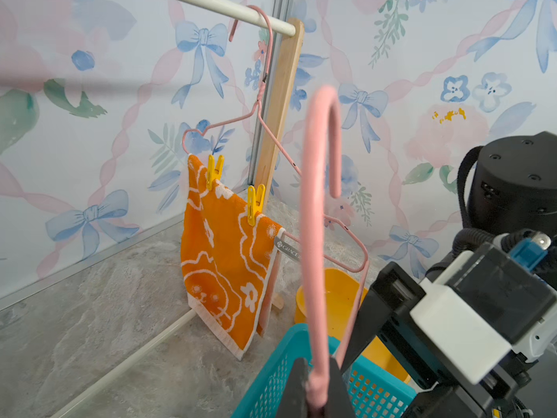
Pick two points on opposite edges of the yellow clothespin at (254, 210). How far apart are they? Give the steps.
Real span ≈ 4.7 cm
Opposite edges: (254, 225), (256, 190)
Span in the image = √((256 - 254)² + (225 - 190)²) = 35 px
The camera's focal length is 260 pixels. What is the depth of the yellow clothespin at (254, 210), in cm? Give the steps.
Distance from the camera = focal length · real span / span in the image = 260 · 4.7 / 35 = 34.9 cm
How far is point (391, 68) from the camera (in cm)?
66.4
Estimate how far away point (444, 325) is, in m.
0.10
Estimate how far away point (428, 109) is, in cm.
66.2
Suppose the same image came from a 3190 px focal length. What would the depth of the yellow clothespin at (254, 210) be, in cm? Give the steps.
Distance from the camera = focal length · real span / span in the image = 3190 · 4.7 / 35 = 428.4 cm
